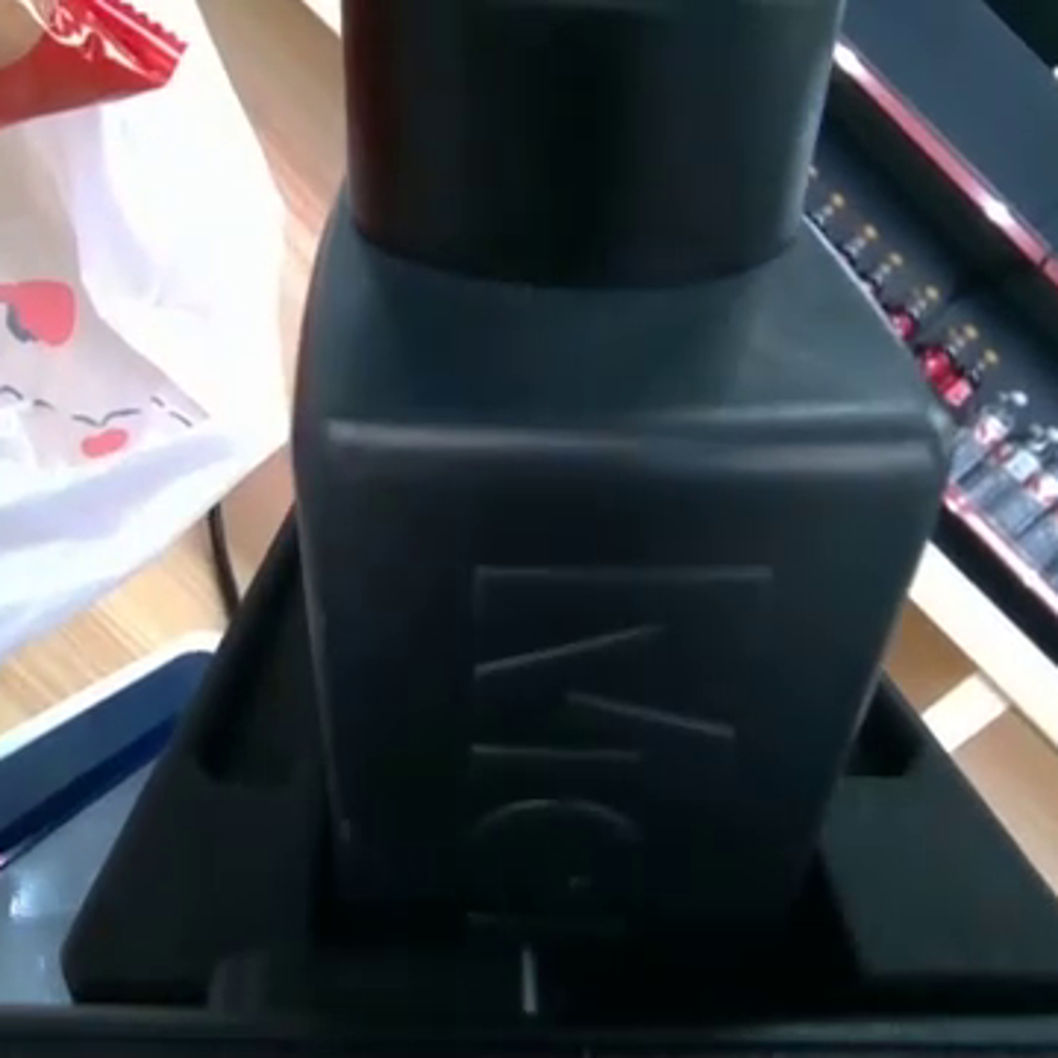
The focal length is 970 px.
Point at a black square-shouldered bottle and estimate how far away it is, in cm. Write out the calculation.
Pixel: (615, 436)
Endpoints: (298, 468), (941, 468)
Apparent size = 941 - 298 = 643 px
Physical size ≈ 3.4 cm
Distance = focal length * physical size / apparent size = 970 * 3.4 / 643 = 5.1 cm
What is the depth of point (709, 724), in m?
0.061
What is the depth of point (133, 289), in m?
0.218
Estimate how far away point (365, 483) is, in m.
0.049
